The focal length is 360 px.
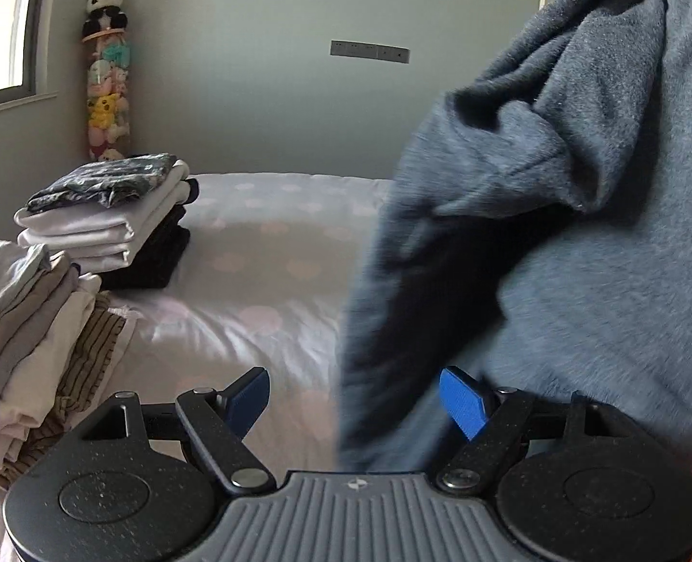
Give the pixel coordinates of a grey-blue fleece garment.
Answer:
(571, 235)

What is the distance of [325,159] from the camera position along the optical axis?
6.433 ft

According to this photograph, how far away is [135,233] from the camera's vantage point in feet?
1.518

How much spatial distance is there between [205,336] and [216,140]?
170.8cm

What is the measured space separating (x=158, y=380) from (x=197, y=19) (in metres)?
1.998

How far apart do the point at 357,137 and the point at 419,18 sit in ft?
2.678

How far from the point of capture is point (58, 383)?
0.264 metres

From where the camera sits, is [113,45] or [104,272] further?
[113,45]

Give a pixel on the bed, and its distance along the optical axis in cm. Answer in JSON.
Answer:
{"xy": [268, 265], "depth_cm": 68.0}

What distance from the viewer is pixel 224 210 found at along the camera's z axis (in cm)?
90.3

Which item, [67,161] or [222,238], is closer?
[222,238]

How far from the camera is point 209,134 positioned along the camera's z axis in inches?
72.12

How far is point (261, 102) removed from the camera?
1777mm

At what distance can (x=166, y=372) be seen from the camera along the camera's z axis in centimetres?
42.9

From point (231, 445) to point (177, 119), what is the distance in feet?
7.126

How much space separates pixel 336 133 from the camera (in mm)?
1900

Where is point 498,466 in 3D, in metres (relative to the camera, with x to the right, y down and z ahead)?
(0.031, 0.038, 0.062)

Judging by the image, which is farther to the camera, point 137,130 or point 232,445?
point 137,130

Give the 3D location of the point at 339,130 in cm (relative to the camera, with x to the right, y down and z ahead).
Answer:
(-4.0, -84.6, 189.4)
